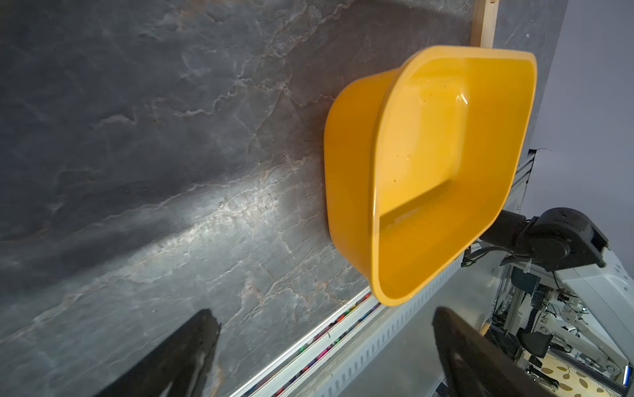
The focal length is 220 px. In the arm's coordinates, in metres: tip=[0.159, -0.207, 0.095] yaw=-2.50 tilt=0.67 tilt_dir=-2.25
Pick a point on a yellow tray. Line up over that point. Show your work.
Yellow tray: at (426, 126)
Going straight down, the gripper lands at: (250, 244)
Offset right in the image: about 0.196 m
Offset up in the image: about 0.069 m
Image right, in the arm's axes = (cos(yaw), sin(yaw)) = (cos(-2.50), sin(-2.50)) = (-0.801, -0.598)
Image up, in the arm's axes = (-sin(yaw), cos(yaw)) = (0.598, -0.801)
Move = offset right * image right + offset up * image up = 0.196 * (-0.801, -0.598) + 0.069 * (0.598, -0.801) = (-0.116, -0.172) m
Goal = tip + move = (0.159, -0.207) + (-0.116, -0.172) = (0.043, -0.379) m
Distance to move = sqrt((-0.116)^2 + (-0.172)^2) = 0.207 m
Lined up before the move (within 0.02 m)? 0.207 >= 0.02, so no
